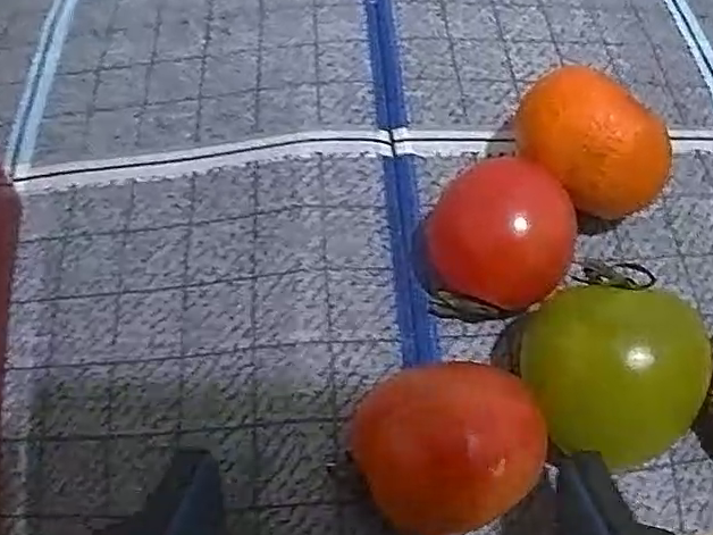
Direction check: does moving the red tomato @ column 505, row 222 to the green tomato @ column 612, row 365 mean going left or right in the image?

Right

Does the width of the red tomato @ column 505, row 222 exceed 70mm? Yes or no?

No

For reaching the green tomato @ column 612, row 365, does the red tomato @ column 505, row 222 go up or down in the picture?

Down

